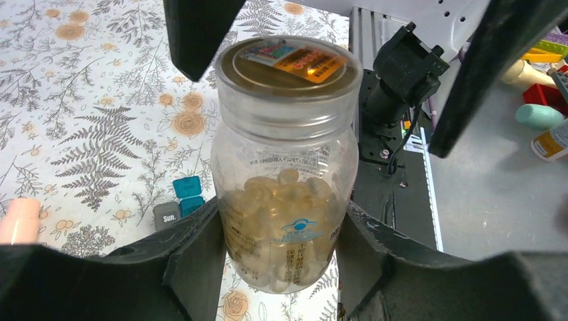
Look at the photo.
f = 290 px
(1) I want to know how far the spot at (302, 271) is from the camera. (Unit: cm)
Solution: It's 10.8 cm away.
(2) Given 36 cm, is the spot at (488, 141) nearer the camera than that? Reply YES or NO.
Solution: NO
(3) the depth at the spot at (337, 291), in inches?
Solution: Roughly 13.3 in.
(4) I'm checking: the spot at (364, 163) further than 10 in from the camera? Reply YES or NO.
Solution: YES
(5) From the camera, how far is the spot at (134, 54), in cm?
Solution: The spot at (134, 54) sits about 46.4 cm away.
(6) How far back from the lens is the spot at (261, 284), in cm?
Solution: Maybe 11.5 cm.
